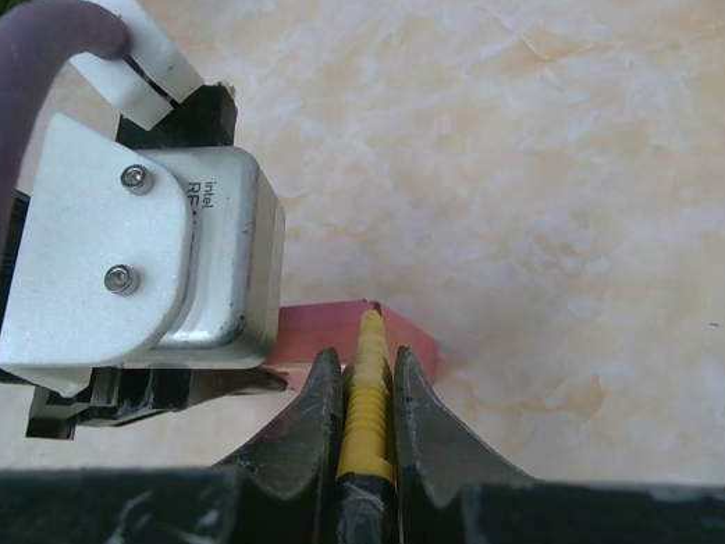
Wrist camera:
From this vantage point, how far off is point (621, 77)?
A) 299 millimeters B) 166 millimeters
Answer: A)
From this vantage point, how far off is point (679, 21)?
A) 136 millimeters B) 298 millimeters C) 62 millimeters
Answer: B)
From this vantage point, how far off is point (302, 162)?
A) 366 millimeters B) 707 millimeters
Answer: A)
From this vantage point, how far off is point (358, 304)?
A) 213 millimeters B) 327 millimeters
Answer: A)
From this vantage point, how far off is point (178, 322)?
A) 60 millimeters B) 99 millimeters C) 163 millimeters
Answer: B)
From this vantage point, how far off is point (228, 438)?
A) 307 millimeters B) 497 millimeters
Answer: A)
